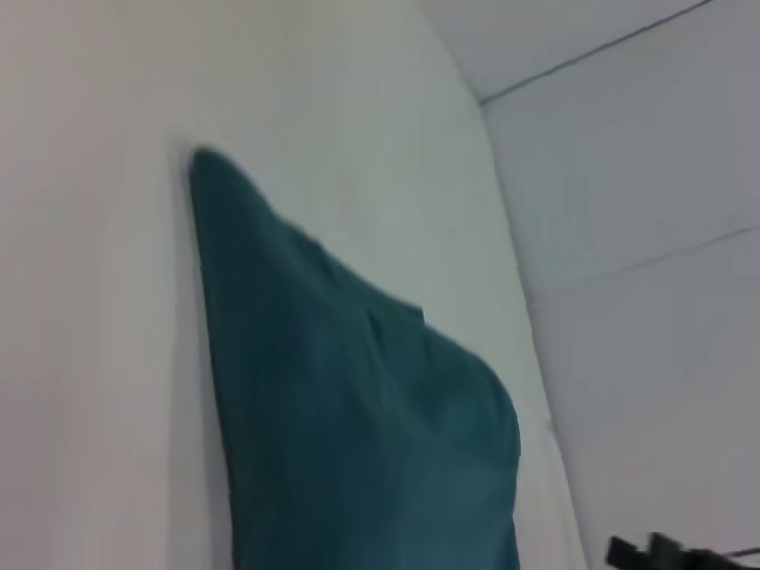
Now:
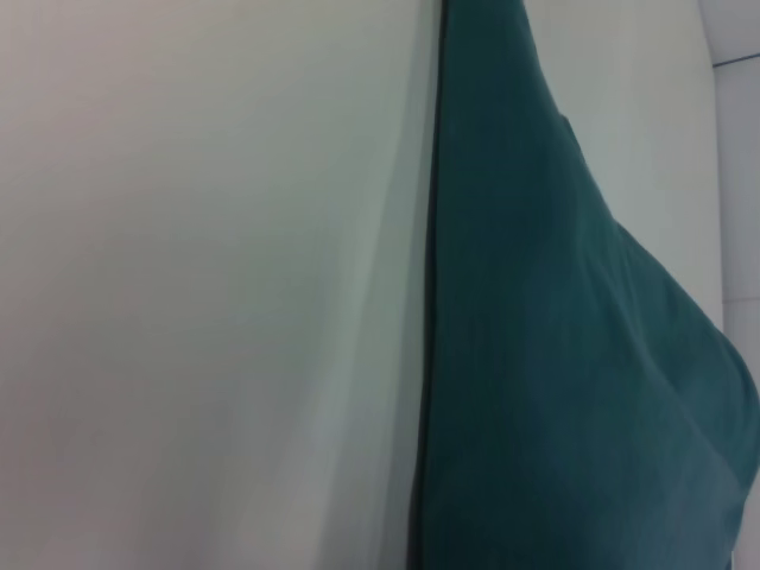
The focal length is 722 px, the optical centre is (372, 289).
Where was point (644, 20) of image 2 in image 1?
[393, 107]
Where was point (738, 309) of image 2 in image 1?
[537, 306]
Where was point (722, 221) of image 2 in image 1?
[512, 235]
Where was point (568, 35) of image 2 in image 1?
[315, 162]
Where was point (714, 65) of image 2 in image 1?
[480, 103]
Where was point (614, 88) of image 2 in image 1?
[370, 180]
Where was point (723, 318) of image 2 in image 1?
[530, 318]
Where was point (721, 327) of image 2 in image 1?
[527, 325]
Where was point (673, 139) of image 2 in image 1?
[443, 190]
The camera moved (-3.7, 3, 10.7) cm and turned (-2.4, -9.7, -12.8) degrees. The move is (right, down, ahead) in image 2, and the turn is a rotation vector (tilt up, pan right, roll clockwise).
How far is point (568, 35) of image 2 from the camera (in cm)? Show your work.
In image 1: (315, 162)
Lens distortion: small
Corrected for the turn = (315, 162) rotated by (2.4, 9.7, 12.8) degrees = (470, 134)
Shift in y = 134 - 35 = 99 px
Pixels from centre = 134 - 289 = -155 px
Depth = (focal length * move down - pixels from centre * move ahead) / shift = (722 * 3 - (-155) * 10.7) / 99 = (2166 - (-1658.5)) / 99 = 3824.5 / 99 = 38.6 cm
